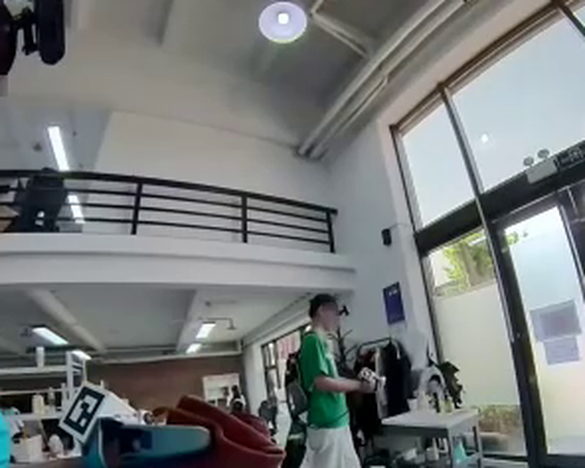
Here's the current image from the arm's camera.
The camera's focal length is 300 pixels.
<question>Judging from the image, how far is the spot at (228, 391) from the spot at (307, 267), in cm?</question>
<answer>About 473.9 centimetres</answer>
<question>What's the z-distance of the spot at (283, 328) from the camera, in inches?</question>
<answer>About 232.1 inches</answer>
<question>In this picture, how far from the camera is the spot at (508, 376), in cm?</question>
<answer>About 204.3 centimetres</answer>
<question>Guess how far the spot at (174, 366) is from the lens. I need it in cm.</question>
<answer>About 676.8 centimetres</answer>
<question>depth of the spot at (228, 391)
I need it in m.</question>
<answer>About 6.688 metres</answer>
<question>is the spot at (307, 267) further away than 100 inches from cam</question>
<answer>Yes</answer>
